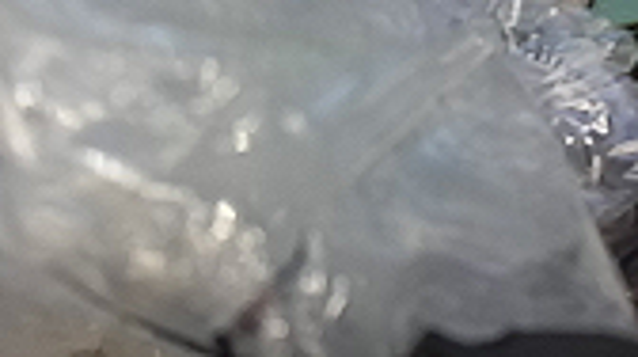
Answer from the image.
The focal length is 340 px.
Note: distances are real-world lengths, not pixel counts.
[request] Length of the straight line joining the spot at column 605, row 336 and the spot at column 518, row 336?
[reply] It's about 1.9 centimetres.
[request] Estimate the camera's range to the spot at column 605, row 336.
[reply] Around 7.6 centimetres.
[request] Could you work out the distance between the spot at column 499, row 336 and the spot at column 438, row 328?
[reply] They're about 1.3 centimetres apart.
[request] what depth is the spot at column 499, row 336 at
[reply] Roughly 7.8 centimetres from the viewpoint.
